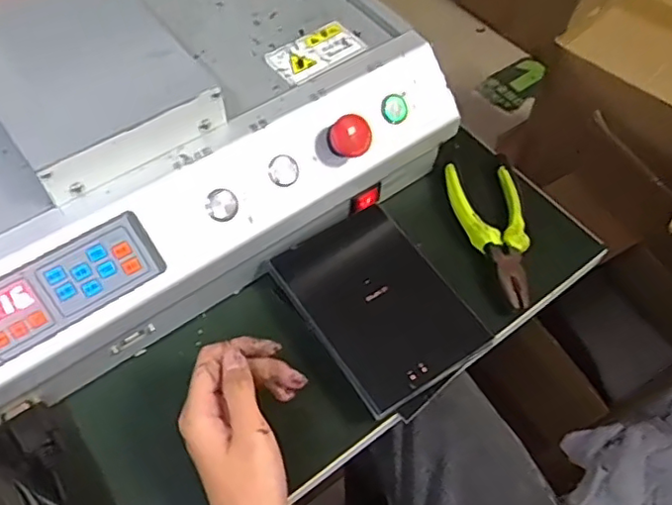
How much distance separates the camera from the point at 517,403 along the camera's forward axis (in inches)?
31.70

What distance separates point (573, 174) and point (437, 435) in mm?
586

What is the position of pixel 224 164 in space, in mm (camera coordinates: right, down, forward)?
(-73, -57, 401)

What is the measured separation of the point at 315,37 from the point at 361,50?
37 mm

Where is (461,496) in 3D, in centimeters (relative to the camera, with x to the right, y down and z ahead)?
(10.7, 20.7, 49.3)

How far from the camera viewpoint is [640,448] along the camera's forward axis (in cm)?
58.6

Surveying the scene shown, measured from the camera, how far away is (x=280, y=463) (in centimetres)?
35.3

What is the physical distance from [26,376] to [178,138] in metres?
0.173

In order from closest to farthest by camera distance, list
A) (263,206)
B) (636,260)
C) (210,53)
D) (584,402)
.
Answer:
(263,206)
(210,53)
(584,402)
(636,260)

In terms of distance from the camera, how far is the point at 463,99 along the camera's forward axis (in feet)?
6.006

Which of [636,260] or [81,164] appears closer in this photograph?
[81,164]

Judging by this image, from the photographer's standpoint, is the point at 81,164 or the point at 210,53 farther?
the point at 210,53

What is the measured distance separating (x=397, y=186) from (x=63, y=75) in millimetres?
268

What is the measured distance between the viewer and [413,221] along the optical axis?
53.6 cm

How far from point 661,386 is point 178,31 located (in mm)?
843

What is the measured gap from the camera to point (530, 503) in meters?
0.490

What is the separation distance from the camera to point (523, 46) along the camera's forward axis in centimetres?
176.5

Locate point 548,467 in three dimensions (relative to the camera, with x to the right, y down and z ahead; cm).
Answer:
(29.4, 29.7, 80.1)

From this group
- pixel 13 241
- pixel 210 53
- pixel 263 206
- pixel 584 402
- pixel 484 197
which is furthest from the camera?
pixel 584 402

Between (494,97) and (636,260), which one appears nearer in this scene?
(636,260)

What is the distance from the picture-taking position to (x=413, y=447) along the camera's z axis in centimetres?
51.7

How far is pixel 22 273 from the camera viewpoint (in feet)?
1.154

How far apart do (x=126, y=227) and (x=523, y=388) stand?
22.51 inches
